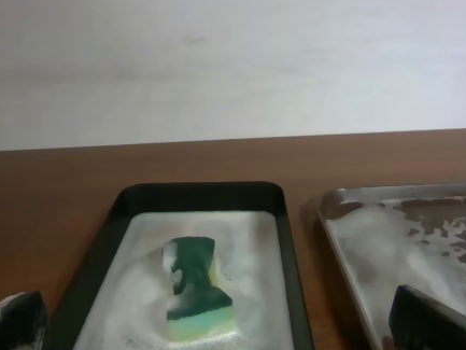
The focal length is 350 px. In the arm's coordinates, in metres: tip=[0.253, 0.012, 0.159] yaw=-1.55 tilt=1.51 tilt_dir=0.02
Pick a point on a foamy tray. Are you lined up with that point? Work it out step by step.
Foamy tray: at (107, 338)
Spot straight below the gripper: below the picture
Offset right in the picture ≈ -0.099 m
Offset up in the picture ≈ 0.116 m
Picture right, in the arm's axes = (cos(yaw), sin(yaw)) = (cos(-1.55), sin(-1.55)) = (0.021, -1.000)
Picture up, in the arm's axes = (-sin(yaw), cos(yaw)) = (1.000, 0.021)
Move = offset right × picture right + offset up × picture up = -0.099 × (0.021, -1.000) + 0.116 × (1.000, 0.021) = (0.114, 0.101) m
Goal = tip + move = (0.253, 0.012) + (0.114, 0.101) = (0.367, 0.113) m
Length of the move = √(0.114² + 0.101²) = 0.152 m
Lined up (within 0.02 m)? 0.152 ≥ 0.02, so no
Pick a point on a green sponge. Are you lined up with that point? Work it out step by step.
Green sponge: at (202, 317)
Spot straight below the gripper: below the picture
Offset right in the picture ≈ -0.020 m
Offset up in the picture ≈ 0.114 m
Picture right, in the arm's axes = (cos(yaw), sin(yaw)) = (cos(-1.55), sin(-1.55)) = (0.021, -1.000)
Picture up, in the arm's axes = (-sin(yaw), cos(yaw)) = (1.000, 0.021)
Move = offset right × picture right + offset up × picture up = -0.020 × (0.021, -1.000) + 0.114 × (1.000, 0.021) = (0.114, 0.022) m
Goal = tip + move = (0.253, 0.012) + (0.114, 0.022) = (0.367, 0.034) m
Length of the move = √(0.114² + 0.022²) = 0.116 m
Lined up (within 0.02 m)? 0.116 ≥ 0.02, so no
